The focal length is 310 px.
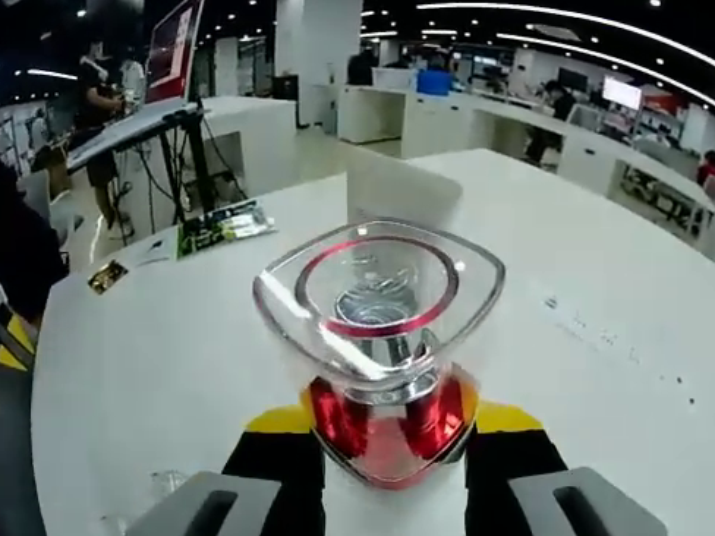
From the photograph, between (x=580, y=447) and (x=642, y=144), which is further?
(x=642, y=144)

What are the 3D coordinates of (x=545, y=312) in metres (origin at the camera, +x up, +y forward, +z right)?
(-0.050, 0.295, 0.207)

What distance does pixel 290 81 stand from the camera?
376.9 cm

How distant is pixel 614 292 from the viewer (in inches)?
12.42

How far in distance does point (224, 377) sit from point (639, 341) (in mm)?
444

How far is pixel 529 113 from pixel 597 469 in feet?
9.92

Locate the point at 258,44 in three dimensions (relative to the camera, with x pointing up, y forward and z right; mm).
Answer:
(3842, 4160, -1849)

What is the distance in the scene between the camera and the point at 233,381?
238mm

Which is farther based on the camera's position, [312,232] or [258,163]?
[258,163]

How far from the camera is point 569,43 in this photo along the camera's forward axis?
3.44 meters

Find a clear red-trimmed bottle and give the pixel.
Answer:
(380, 349)

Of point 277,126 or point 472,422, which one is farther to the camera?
point 277,126

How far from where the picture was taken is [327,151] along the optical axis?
128.16 inches

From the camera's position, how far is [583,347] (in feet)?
0.82

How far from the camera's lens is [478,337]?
0.27 metres

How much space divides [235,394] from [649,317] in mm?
491

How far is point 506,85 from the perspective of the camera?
432.3cm

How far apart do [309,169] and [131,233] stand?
5.509 ft
